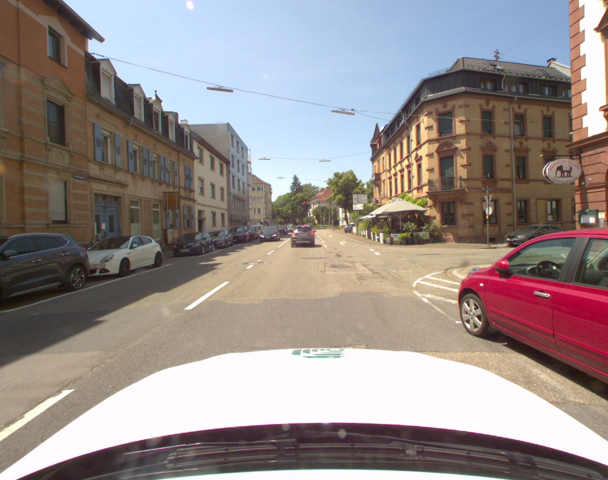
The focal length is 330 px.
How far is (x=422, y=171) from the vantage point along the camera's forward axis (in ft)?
87.7

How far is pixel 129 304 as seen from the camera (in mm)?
6977

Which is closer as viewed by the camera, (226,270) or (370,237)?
(226,270)

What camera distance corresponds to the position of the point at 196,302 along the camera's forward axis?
6.80m

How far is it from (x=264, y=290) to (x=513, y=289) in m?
5.39

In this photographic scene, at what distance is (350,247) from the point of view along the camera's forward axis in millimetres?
22644

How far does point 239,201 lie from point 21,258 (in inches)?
1616

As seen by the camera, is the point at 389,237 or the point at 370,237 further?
the point at 370,237

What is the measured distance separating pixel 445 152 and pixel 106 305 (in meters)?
24.3

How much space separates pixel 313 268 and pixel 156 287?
5192mm

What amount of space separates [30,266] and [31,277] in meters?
0.28

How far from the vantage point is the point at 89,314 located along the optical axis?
6.38 m

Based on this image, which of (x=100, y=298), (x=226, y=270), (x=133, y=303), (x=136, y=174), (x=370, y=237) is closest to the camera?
(x=133, y=303)

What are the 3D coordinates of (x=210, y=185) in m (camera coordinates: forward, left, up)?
(34.92, 9.94, 5.79)

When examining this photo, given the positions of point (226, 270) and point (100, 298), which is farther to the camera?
point (226, 270)

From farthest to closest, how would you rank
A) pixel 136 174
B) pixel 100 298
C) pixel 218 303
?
pixel 136 174
pixel 100 298
pixel 218 303

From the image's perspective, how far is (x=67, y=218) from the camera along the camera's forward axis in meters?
14.4

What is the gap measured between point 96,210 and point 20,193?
4.48 meters

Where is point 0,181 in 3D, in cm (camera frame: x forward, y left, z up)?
(1139, 1037, 198)

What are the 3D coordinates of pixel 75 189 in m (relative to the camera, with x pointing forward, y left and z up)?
(14.76, 10.17, 2.23)

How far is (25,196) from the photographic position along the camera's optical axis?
12.2m

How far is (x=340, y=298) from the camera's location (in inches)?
271

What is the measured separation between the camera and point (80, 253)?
9.51 metres
